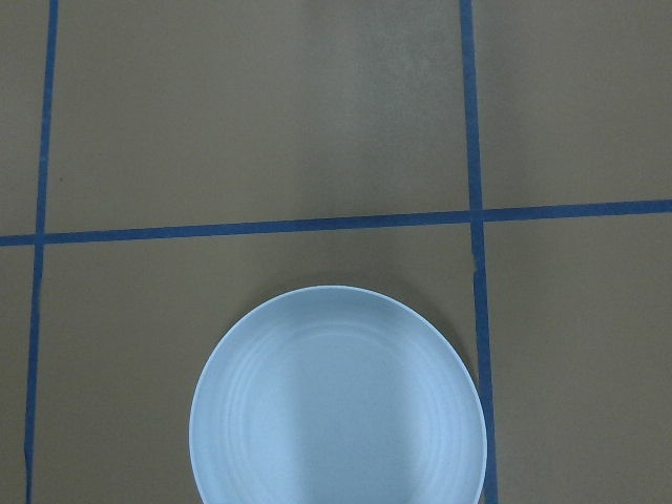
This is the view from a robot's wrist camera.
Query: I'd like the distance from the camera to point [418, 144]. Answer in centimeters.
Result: approx. 41.5 cm
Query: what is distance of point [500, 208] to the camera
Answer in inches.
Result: approx. 15.6 in
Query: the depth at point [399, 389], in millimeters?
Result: approx. 395 mm
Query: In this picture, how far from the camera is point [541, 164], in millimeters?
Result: approx. 396 mm
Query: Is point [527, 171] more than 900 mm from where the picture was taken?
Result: no
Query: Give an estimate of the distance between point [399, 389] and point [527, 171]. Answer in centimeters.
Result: approx. 20.6 cm
